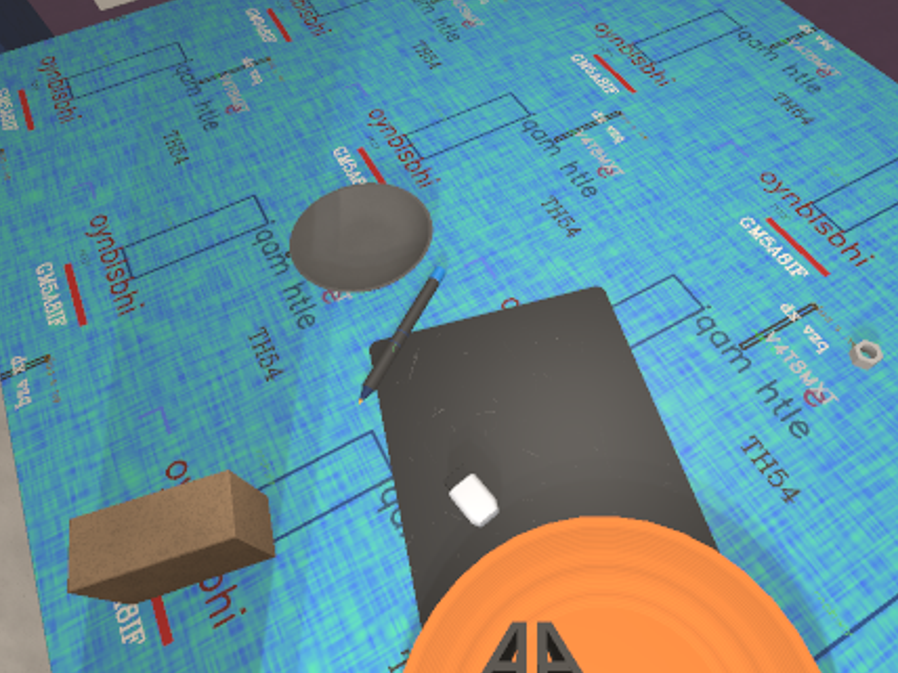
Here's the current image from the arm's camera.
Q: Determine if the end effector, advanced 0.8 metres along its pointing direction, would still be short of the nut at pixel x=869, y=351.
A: nope
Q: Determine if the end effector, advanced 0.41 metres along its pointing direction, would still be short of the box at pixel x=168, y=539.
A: nope
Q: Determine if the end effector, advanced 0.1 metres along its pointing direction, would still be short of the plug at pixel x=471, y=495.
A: yep
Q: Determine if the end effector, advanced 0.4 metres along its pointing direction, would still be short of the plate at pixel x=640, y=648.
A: nope
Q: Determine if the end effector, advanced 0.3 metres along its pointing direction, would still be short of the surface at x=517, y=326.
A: yep
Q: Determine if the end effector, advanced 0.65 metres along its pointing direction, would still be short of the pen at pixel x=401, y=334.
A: nope
